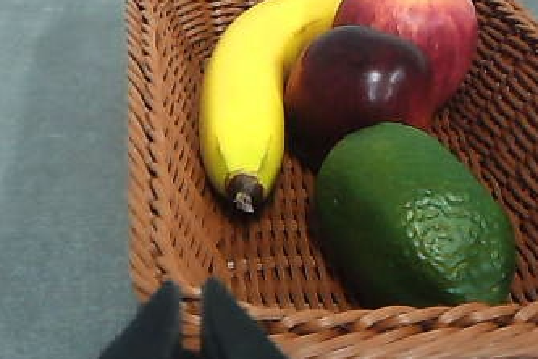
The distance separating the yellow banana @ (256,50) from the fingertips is 23.2 centimeters.
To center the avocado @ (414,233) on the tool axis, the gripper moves 6.9 centimeters to the right and 4.2 centimeters down.
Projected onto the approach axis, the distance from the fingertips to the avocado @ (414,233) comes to 10.0 centimeters.
